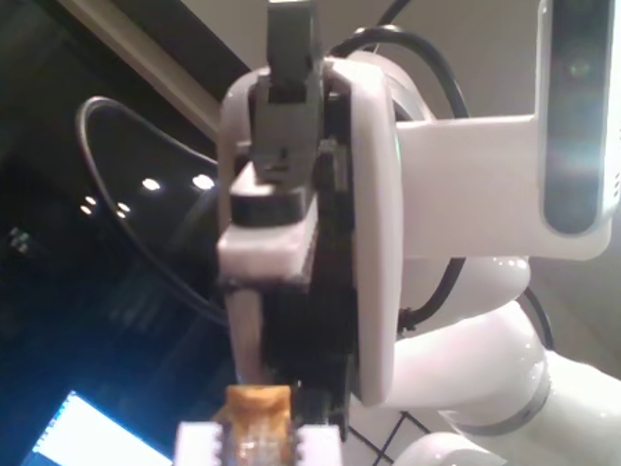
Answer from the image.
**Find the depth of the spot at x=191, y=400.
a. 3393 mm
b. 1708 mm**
a

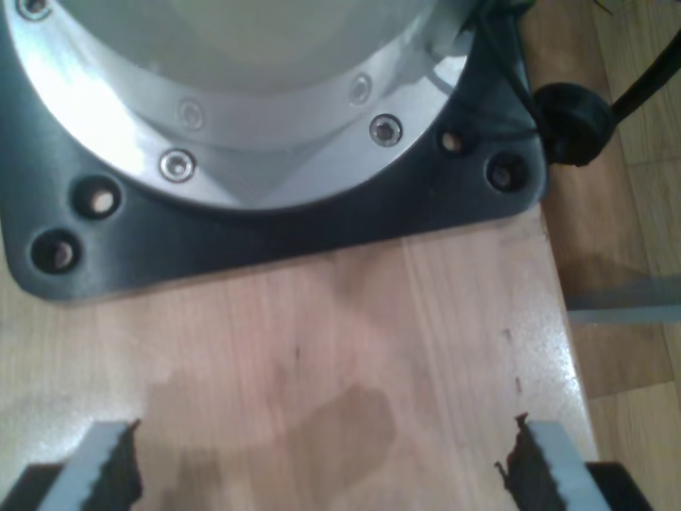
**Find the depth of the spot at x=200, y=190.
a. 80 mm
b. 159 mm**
b

